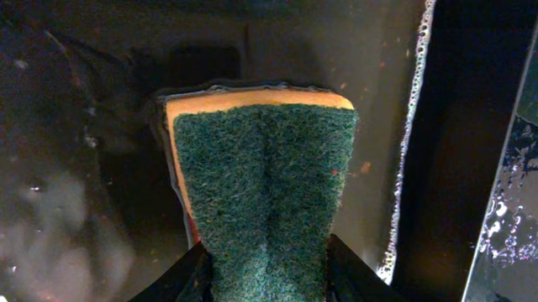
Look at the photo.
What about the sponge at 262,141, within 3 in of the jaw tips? Yes.
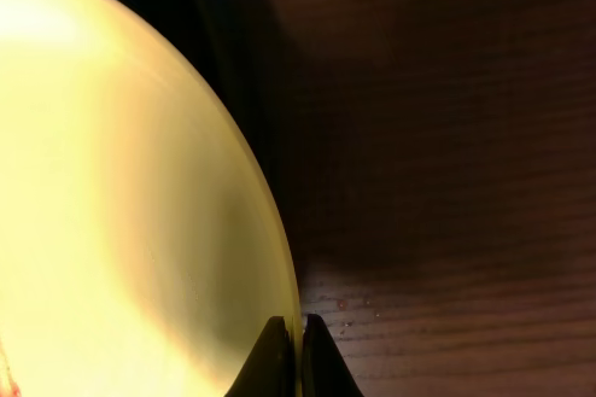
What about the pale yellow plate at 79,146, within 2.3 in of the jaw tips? No.
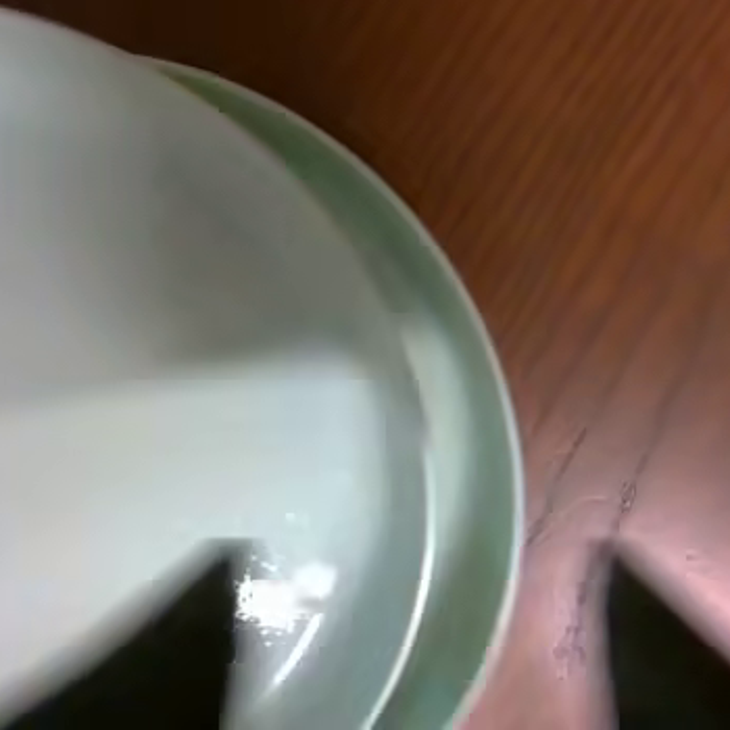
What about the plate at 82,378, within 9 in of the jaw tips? Yes.
